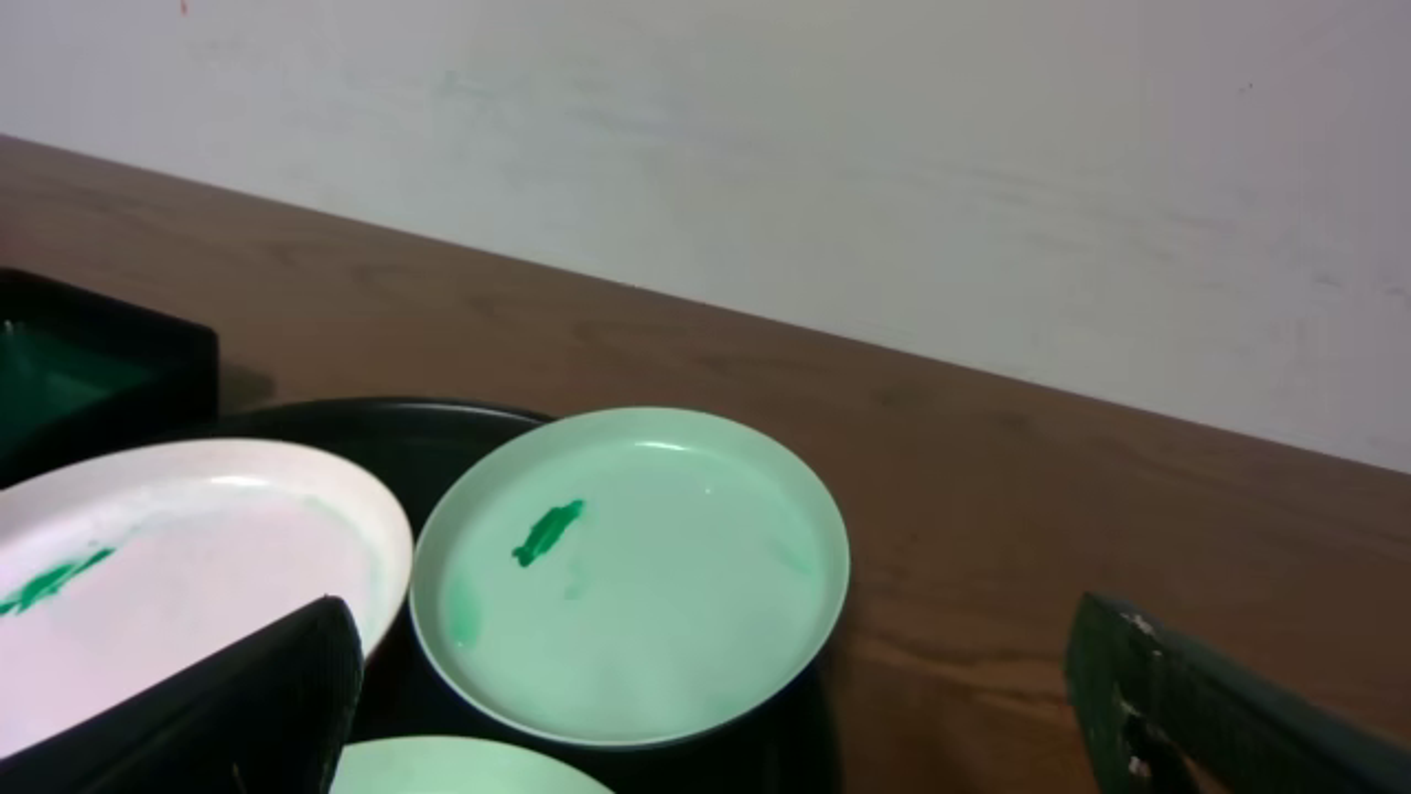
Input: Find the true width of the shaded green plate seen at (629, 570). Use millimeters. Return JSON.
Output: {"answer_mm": 184}
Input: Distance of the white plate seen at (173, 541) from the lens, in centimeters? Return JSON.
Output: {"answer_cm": 31.2}
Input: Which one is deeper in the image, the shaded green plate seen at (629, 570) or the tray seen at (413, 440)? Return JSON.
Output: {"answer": "tray"}
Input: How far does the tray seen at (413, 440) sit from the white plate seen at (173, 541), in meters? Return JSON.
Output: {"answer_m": 0.116}
